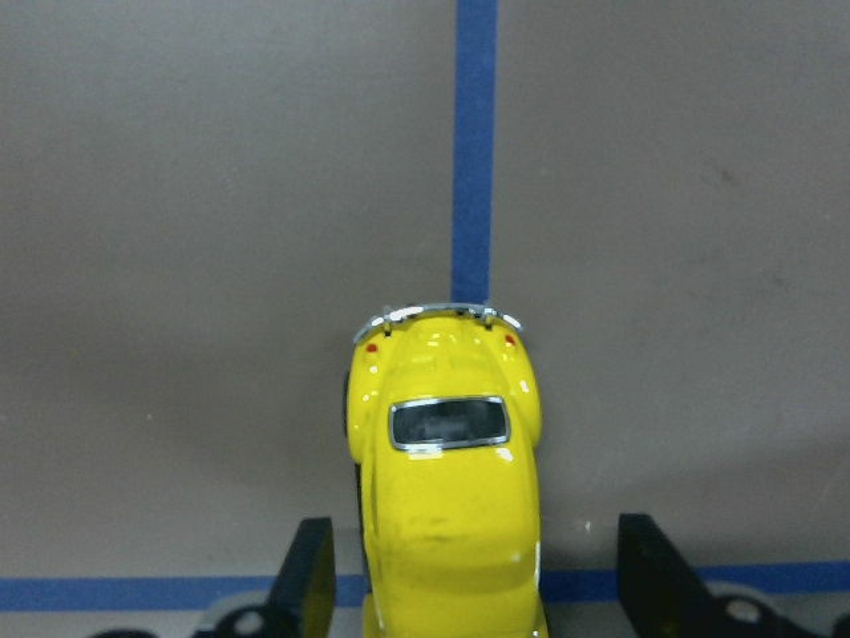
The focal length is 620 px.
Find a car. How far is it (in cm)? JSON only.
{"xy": [444, 422], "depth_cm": 13.2}
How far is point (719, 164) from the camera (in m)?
0.161
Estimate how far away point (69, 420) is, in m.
0.162
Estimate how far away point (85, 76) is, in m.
0.150
